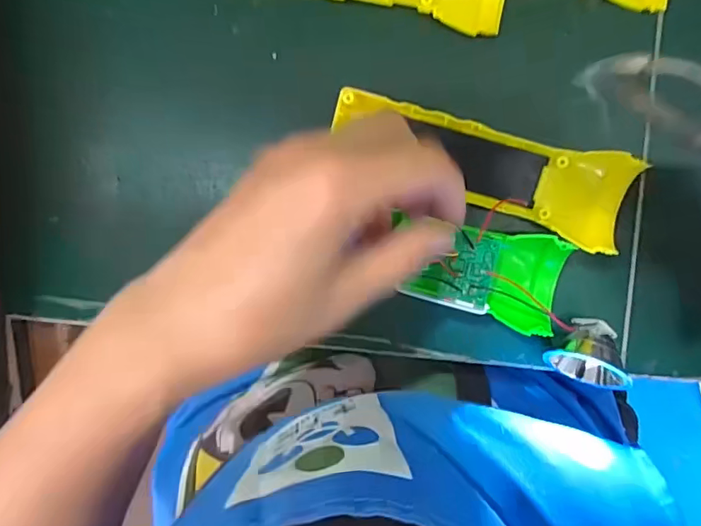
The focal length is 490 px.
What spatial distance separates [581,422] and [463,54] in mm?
276

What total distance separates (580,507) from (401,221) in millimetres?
132

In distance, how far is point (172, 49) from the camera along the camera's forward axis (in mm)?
281

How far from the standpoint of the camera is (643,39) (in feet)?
0.821

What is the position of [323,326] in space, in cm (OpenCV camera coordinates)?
(-0.9, 2.3, 18.4)

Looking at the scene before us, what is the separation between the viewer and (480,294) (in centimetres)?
25.2

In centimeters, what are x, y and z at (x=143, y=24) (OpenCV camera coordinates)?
(-11.9, -13.9, 28.1)

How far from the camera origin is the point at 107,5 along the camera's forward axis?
280mm

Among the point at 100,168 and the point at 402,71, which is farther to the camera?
the point at 100,168

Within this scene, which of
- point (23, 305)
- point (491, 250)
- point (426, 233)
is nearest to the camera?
point (426, 233)

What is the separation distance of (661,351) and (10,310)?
1.262ft

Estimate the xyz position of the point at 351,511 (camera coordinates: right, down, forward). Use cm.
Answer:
(0.1, 6.6, 13.6)

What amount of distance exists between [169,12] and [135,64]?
0.036 m

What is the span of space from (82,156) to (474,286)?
24.0cm

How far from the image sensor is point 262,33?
272 mm

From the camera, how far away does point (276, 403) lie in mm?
359

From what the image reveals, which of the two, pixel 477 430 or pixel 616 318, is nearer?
pixel 477 430

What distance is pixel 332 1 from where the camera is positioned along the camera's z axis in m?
0.258

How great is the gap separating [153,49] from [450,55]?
0.562 ft

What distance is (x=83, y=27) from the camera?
11.04 inches

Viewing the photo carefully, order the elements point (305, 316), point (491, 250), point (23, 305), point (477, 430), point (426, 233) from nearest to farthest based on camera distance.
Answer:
point (305, 316) → point (426, 233) → point (477, 430) → point (491, 250) → point (23, 305)

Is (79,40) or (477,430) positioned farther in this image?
(79,40)

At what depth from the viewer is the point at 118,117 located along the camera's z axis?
0.290 meters
